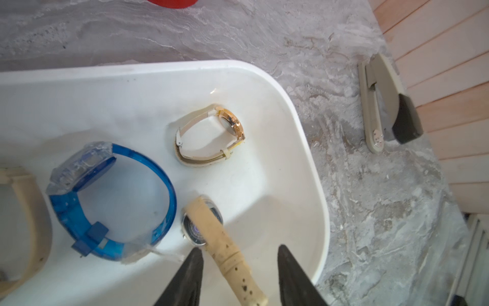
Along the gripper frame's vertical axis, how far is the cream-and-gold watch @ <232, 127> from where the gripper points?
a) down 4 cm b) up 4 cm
b
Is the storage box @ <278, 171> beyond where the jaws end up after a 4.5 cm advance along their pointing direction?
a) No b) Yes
b
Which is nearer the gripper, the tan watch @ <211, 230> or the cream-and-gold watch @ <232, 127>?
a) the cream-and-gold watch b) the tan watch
b
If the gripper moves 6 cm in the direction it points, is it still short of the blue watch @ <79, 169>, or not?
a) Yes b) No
b
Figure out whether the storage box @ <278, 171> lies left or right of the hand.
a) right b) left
a
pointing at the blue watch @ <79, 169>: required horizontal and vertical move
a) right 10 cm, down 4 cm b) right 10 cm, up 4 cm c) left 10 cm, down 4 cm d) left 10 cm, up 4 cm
d
